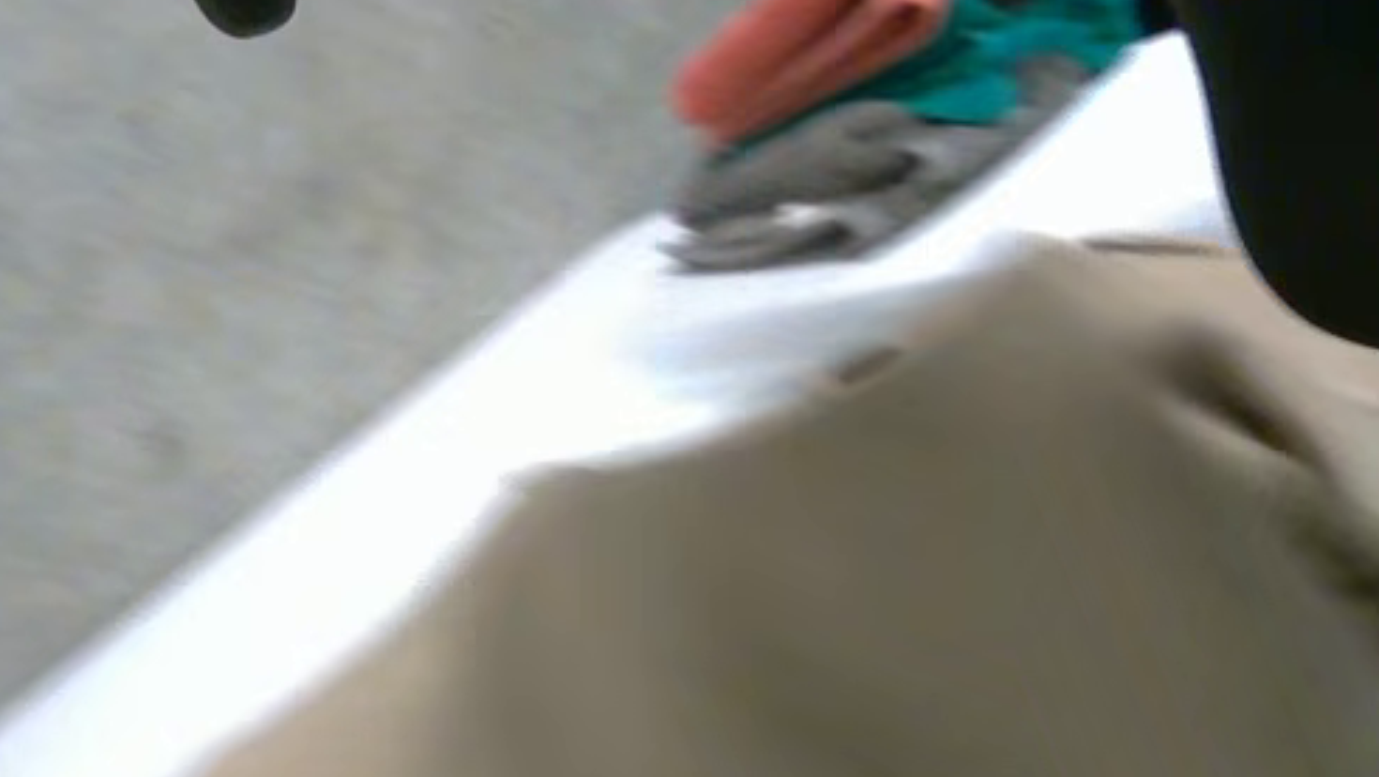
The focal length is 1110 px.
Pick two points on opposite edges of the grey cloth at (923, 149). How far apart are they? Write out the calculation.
Actual size ≈ 26.5 cm
Opposite edges: (673, 257), (1087, 79)
Apparent size = √((1087 - 673)² + (257 - 79)²) = 451 px
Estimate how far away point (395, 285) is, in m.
0.831
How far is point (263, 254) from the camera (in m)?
0.761
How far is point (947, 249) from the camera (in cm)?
52.1
